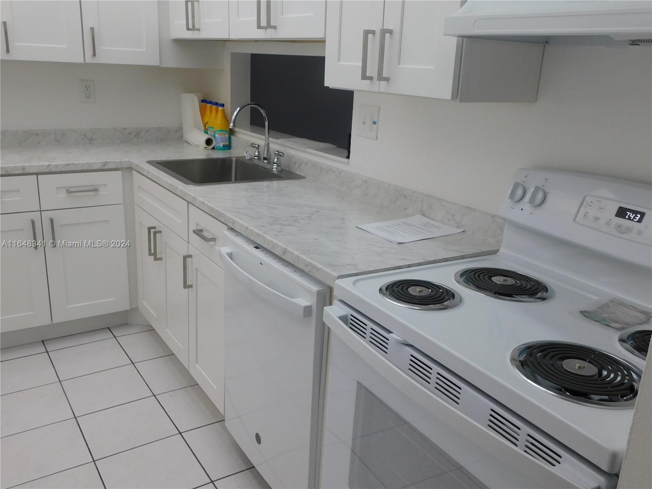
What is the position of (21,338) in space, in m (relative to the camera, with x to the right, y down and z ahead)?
(-1.50, 0.47, 2.72)

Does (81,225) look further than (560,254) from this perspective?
Yes

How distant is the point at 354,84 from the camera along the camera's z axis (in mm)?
1682

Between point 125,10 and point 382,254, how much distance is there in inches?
81.6

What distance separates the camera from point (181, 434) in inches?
83.8

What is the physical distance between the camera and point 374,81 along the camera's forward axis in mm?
1606

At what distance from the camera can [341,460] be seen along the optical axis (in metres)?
1.32

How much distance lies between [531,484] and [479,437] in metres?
0.10

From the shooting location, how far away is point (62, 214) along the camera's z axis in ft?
8.46

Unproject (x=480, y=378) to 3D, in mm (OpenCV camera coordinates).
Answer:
(256, 222, 913)

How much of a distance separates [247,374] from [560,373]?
3.57 ft

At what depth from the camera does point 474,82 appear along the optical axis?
1.38 meters

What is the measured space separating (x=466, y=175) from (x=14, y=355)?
226 cm

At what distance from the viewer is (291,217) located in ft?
5.97

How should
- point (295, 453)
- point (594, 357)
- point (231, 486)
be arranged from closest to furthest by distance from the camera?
point (594, 357) < point (295, 453) < point (231, 486)

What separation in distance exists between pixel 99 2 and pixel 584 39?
7.52 ft

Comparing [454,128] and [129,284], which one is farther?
[129,284]

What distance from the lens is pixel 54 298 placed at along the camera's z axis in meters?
2.69

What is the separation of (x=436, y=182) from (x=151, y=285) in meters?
1.54

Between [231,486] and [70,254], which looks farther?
[70,254]

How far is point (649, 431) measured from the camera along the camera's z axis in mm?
514

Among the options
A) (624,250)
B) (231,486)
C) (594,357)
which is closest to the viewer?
(594,357)

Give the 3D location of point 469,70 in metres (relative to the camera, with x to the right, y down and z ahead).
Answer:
(0.36, -0.43, 1.37)
